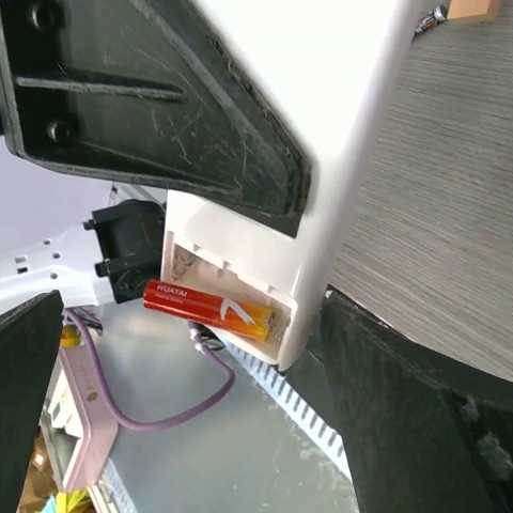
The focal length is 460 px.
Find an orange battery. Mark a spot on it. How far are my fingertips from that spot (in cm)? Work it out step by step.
Where the fingertips would meet: at (188, 310), depth ≈ 14.9 cm
Orange battery: at (206, 309), depth ≈ 14.9 cm
Ahead = object depth - fingertip depth = 14.9 - 14.9 = 0.0 cm
Right of the fingertips ≈ 0.6 cm
Down from the fingertips ≈ 0.0 cm
Straight-line distance = √(ahead² + right² + down²) = √(0.0² + 0.6² + 0.0²) = 0.6 cm
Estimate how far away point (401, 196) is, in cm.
33.6
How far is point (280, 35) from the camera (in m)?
0.098
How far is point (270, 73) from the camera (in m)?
0.103
